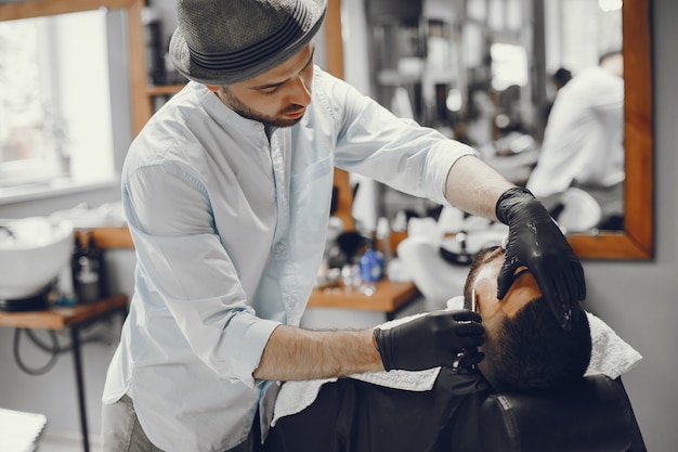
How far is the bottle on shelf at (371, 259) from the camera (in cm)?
282.0
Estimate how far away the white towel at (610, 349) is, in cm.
144.9
